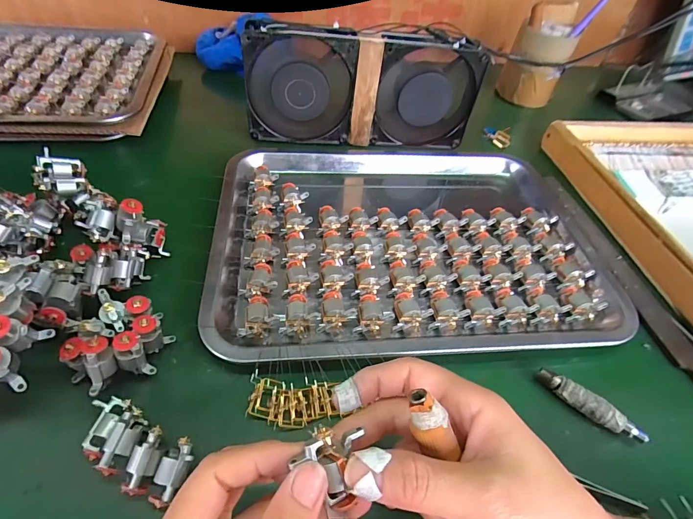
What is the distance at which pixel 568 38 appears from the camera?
1.805 ft

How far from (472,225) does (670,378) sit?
0.197m

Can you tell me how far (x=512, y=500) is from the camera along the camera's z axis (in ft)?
0.467

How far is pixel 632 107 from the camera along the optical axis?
2.091 ft

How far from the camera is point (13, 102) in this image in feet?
1.345

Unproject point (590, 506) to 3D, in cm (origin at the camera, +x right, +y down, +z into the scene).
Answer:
(9.7, 9.8, 15.2)

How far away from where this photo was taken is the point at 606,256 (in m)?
0.377

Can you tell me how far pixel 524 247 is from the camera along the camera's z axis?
361 mm

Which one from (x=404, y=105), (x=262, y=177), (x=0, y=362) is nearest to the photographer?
(x=0, y=362)

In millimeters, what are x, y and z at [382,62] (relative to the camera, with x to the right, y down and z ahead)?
(38, -211, 411)

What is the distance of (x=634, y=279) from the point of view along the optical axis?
0.356 meters

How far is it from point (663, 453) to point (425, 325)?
17.7 cm

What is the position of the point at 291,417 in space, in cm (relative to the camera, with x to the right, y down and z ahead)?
(-3.5, 10.1, 24.7)

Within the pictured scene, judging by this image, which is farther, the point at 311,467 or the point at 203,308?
the point at 203,308

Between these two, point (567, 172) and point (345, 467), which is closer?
point (345, 467)

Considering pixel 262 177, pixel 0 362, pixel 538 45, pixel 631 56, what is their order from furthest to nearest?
pixel 631 56 > pixel 538 45 > pixel 262 177 > pixel 0 362

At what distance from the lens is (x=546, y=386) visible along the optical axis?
0.282m

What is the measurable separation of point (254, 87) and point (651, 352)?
1.488ft

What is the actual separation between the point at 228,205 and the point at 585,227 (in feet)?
1.201

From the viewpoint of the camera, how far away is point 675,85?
0.741 m

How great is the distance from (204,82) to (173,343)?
1.597ft

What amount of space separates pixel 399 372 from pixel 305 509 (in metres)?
0.072

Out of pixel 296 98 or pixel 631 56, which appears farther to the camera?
pixel 631 56
